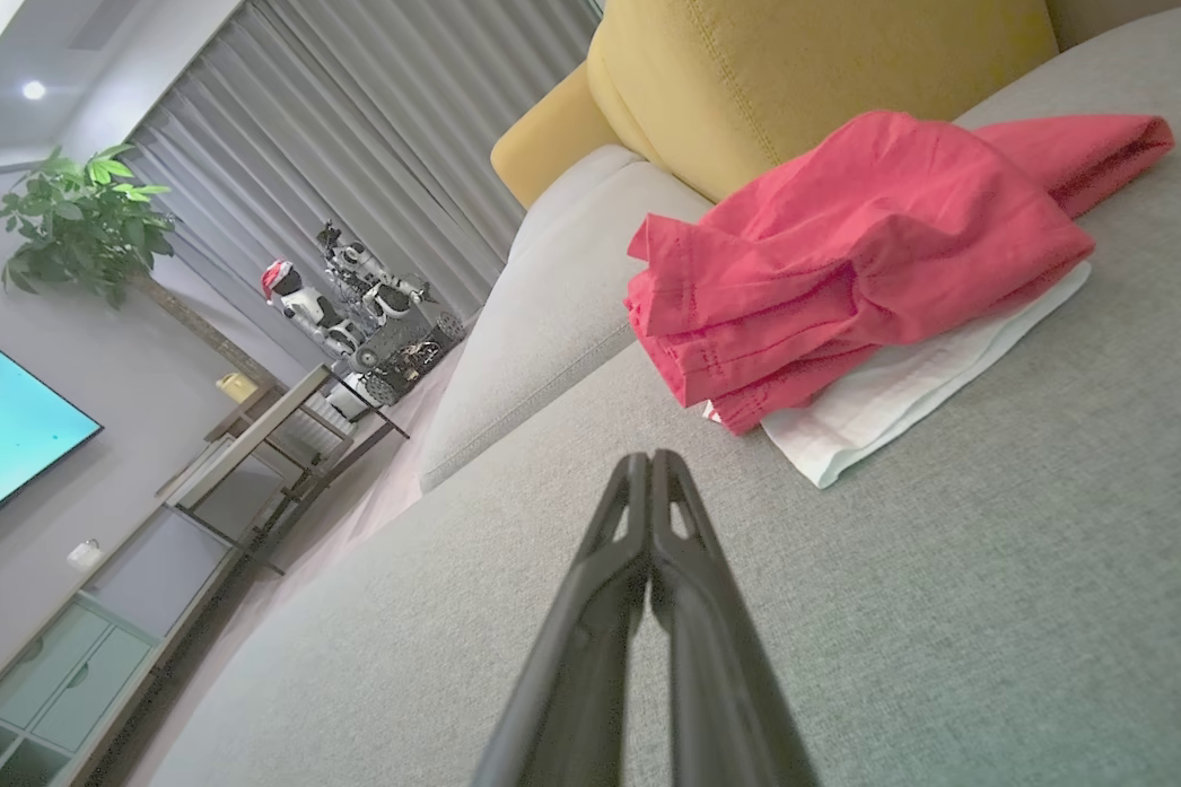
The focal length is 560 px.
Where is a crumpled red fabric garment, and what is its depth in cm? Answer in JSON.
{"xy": [859, 246], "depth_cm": 19.5}
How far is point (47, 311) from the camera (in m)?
2.542
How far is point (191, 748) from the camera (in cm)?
46.2
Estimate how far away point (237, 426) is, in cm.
283.9
